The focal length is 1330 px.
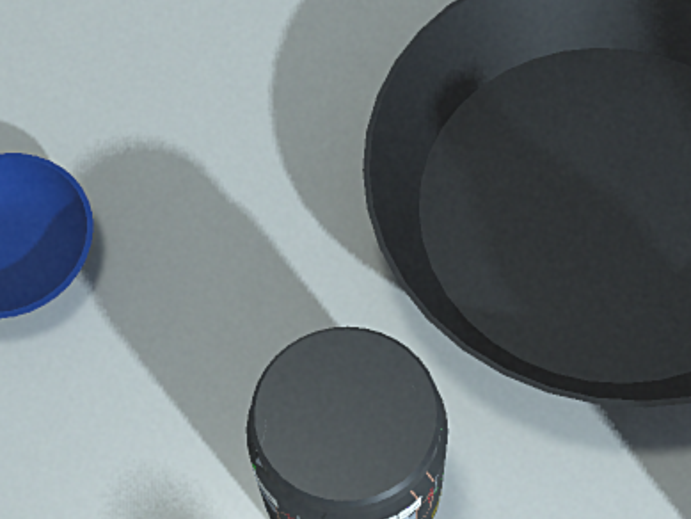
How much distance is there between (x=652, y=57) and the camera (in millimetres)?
701

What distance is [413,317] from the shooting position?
645 millimetres

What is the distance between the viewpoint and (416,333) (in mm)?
641

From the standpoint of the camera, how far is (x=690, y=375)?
615 mm

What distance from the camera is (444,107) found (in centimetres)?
68.5

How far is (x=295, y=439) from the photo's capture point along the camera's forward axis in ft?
1.704

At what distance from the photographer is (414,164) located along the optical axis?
669mm

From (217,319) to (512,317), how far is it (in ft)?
0.466

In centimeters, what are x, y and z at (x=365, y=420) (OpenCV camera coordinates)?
(0.8, 6.3, 52.2)

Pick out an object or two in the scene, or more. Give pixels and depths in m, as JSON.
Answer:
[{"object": "jar", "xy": [349, 447], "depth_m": 0.517}, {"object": "bowl", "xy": [0, 235], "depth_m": 0.668}, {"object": "pan", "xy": [636, 178], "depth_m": 0.670}]

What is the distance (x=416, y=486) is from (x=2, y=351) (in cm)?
23.2

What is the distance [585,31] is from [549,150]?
69 millimetres

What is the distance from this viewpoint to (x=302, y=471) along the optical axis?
51.3cm

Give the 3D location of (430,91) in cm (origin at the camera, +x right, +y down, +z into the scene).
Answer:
(4.2, -8.3, 67.5)
